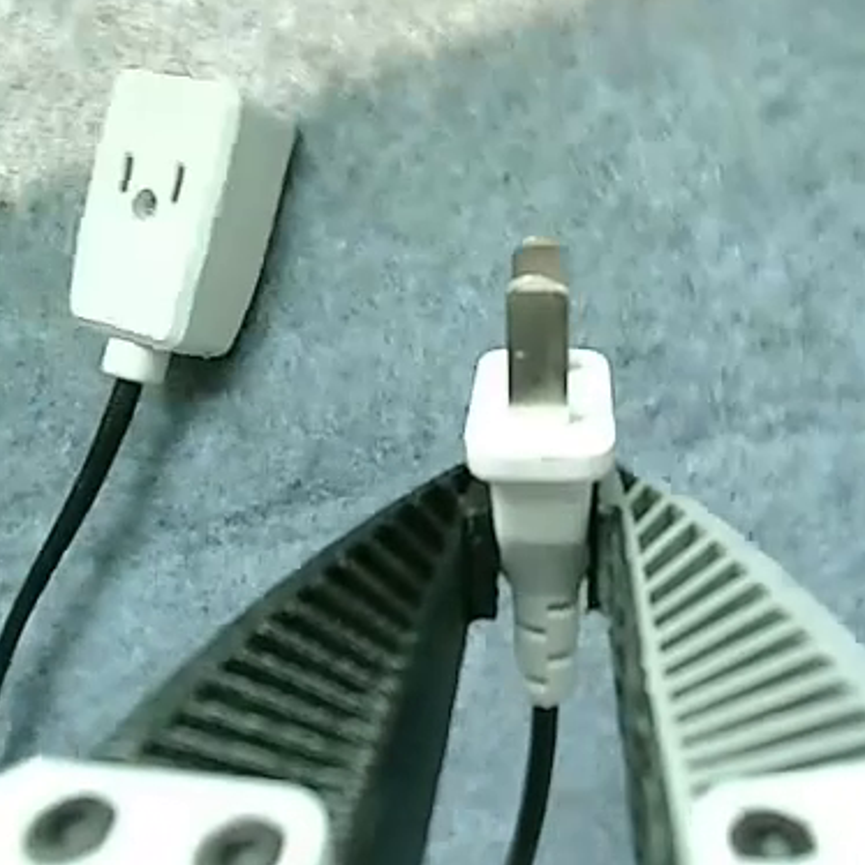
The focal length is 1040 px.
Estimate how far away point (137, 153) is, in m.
0.194
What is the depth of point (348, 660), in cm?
9.3
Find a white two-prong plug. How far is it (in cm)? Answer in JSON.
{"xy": [540, 435], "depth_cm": 11.1}
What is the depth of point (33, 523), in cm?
21.5
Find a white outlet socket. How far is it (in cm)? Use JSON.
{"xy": [181, 211], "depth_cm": 19.0}
